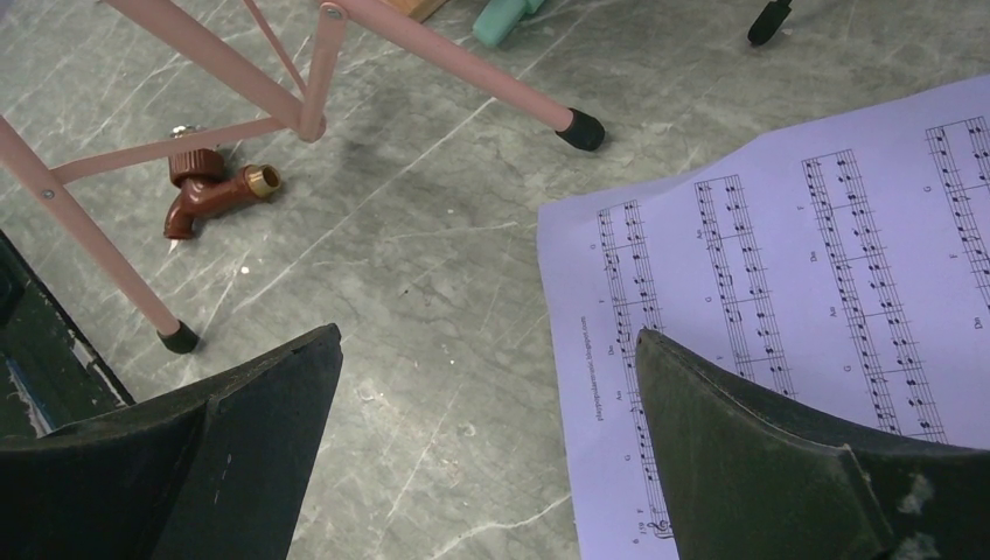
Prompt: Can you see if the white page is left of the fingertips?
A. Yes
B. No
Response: B

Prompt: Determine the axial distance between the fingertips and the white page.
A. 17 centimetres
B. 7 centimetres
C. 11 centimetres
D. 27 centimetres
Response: B

